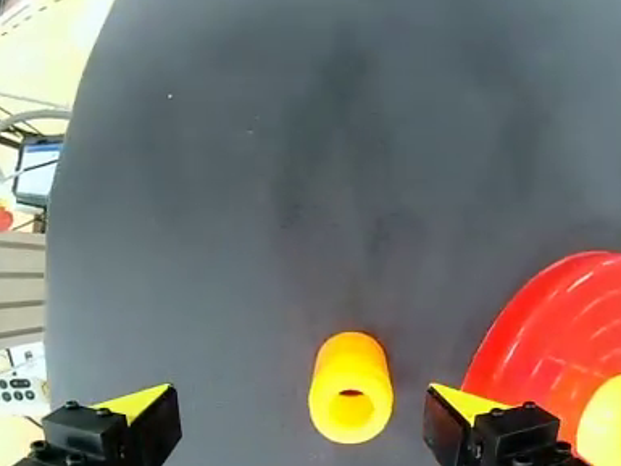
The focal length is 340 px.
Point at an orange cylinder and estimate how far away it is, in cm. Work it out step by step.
Location: (352, 391)
Endpoints: (310, 387), (391, 387)
Size in pixels = 391 - 310 = 81 px
True size: about 2.4 cm
Distance = focal length * true size / size in pixels = 340 * 2.4 / 81 = 10.1 cm
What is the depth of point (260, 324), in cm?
15.6
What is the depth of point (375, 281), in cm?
14.9
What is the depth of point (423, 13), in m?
0.144
